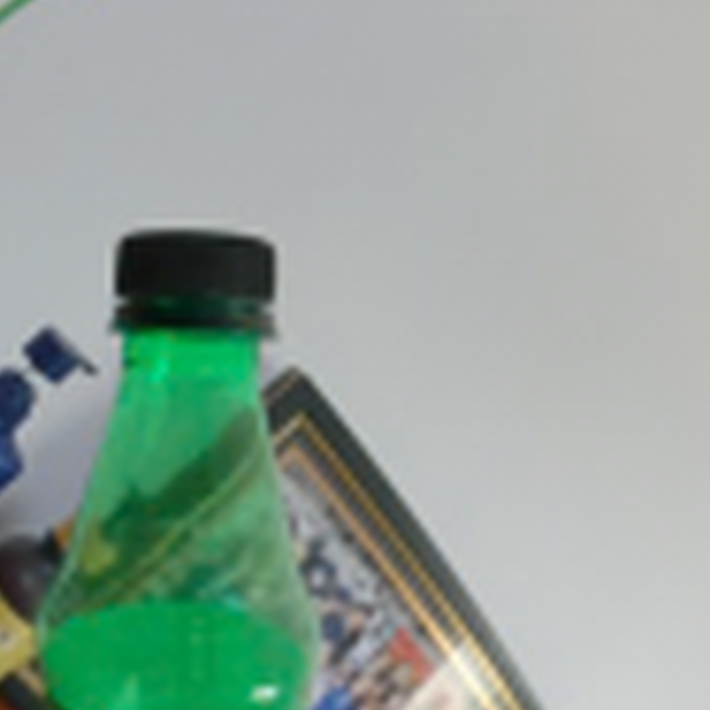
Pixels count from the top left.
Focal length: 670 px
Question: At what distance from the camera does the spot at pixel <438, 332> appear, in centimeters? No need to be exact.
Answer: 62

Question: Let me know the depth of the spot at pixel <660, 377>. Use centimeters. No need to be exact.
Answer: 70

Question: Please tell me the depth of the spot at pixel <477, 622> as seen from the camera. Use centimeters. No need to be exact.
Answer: 57

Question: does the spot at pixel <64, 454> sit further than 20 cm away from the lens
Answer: yes

